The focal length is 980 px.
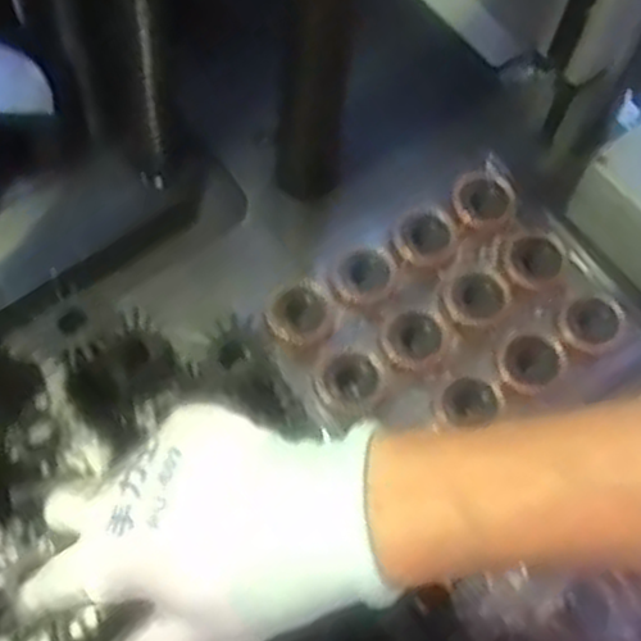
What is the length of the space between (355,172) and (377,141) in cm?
2.6

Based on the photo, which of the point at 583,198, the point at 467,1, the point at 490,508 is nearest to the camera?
the point at 490,508

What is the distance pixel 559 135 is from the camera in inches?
24.34

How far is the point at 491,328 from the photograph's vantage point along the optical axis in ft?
1.768

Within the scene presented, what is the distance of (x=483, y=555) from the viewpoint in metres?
0.337

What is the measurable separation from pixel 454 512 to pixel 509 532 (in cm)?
1.9

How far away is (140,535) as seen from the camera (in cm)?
34.9

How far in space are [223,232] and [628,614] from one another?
0.999 ft

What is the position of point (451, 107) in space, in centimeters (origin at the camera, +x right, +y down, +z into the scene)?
(8.5, -13.7, 63.2)

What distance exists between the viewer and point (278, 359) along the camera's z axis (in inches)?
20.65

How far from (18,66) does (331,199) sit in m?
0.200

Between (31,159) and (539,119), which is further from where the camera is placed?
(539,119)

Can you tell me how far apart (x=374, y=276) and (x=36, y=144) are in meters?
0.205

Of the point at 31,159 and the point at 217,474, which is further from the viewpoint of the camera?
the point at 31,159

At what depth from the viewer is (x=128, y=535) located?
35.0 cm

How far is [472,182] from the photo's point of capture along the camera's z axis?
1.886 feet

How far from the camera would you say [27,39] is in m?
0.518

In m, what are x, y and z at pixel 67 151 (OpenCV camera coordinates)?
(-0.142, -0.095, 0.547)

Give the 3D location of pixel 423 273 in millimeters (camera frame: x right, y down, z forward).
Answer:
(58, -27, 559)

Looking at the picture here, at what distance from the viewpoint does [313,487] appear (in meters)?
0.352

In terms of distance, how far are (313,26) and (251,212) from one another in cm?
14.8

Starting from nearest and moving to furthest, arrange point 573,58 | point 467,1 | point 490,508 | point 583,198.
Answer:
point 490,508 < point 573,58 < point 583,198 < point 467,1

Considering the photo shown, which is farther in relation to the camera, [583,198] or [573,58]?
[583,198]
